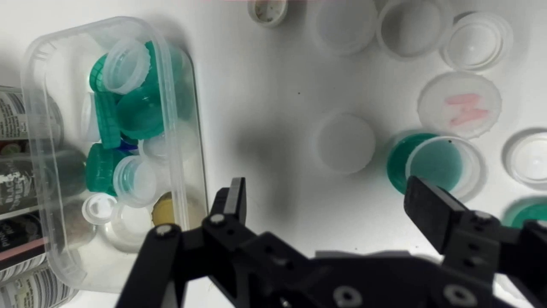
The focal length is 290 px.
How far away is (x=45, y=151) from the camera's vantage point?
0.743 ft

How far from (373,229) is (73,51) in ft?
0.932

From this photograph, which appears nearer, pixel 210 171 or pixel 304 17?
pixel 304 17

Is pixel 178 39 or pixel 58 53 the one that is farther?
pixel 58 53

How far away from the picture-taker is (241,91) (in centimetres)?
21.4

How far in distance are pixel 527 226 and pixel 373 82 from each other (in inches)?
4.49

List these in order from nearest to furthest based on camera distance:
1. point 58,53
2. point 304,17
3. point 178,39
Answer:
point 304,17, point 178,39, point 58,53

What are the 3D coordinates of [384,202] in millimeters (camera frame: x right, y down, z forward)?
(77, 32, 194)

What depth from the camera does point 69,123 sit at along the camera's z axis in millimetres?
264

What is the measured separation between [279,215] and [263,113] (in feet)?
0.248

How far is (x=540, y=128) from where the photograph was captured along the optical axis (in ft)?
0.548

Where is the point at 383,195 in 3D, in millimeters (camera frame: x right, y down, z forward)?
(75, 28, 194)

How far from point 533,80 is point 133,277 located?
0.719 feet

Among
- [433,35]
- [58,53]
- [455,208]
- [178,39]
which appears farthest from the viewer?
[58,53]

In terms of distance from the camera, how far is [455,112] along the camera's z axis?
6.66 inches

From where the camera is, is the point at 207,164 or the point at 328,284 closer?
the point at 328,284

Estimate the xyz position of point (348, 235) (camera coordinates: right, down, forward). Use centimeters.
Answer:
(5.5, 5.7, 20.3)

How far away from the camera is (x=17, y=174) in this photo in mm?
212

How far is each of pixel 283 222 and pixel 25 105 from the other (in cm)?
21.0

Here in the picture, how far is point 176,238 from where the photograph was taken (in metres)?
0.104

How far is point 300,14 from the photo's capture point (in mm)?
197

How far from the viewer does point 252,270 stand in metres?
0.088

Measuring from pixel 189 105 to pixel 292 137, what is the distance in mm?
81
